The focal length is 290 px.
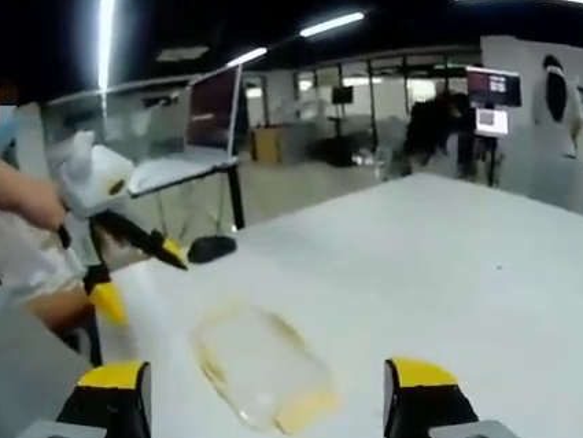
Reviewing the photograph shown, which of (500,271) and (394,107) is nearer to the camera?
(500,271)

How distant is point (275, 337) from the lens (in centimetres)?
33.8

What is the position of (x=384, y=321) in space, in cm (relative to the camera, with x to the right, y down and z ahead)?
(12.4, 13.3, 35.1)

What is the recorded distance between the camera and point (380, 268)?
0.47 m

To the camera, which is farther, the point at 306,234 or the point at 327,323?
the point at 306,234

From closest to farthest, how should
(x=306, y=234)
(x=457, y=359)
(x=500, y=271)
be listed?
(x=457, y=359)
(x=500, y=271)
(x=306, y=234)

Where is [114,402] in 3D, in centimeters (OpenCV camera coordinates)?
(-5.3, 5.7, 6.4)

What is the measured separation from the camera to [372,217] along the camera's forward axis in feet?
2.26

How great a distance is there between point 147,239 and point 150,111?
195.98 inches

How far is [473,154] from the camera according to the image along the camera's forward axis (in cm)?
333.6

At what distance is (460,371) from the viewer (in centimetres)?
25.2

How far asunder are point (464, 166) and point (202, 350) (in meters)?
4.16

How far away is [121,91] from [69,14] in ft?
6.88

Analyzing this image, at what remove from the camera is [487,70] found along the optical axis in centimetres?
219.0

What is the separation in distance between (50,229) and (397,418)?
346 mm

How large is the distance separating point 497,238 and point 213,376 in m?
0.62

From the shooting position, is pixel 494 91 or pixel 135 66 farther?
pixel 135 66

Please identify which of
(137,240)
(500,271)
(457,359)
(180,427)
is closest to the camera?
(180,427)

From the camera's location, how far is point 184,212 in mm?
979

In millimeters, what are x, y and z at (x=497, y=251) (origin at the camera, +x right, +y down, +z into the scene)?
(421, 63, 481)

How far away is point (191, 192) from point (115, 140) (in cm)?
440.6

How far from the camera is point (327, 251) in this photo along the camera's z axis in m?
0.54

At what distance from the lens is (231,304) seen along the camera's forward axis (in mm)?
404
